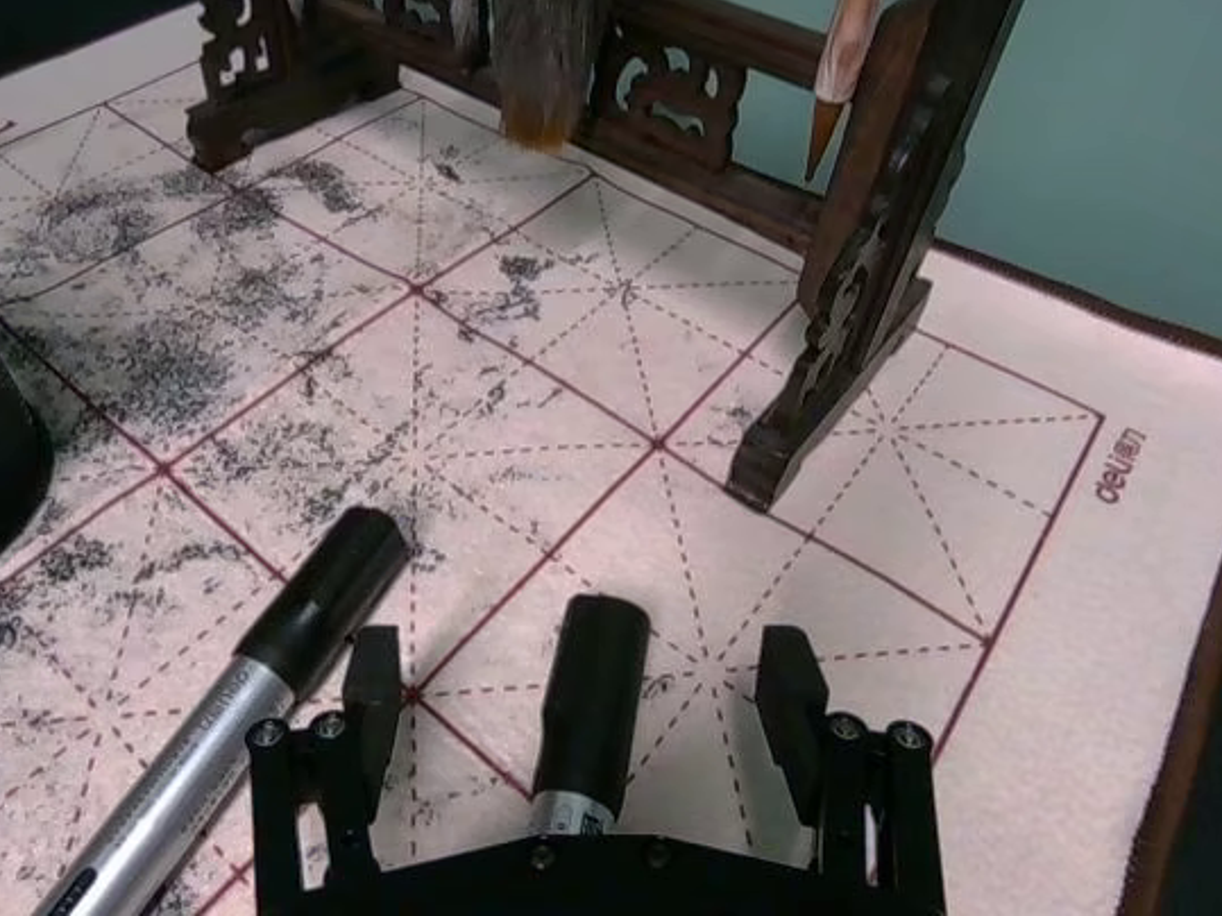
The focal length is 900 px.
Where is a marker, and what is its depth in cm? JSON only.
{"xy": [579, 735], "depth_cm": 18.4}
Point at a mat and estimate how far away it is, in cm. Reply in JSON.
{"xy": [955, 511], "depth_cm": 24.6}
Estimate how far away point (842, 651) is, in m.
0.217
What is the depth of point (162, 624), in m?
0.218
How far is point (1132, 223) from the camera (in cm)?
30.0
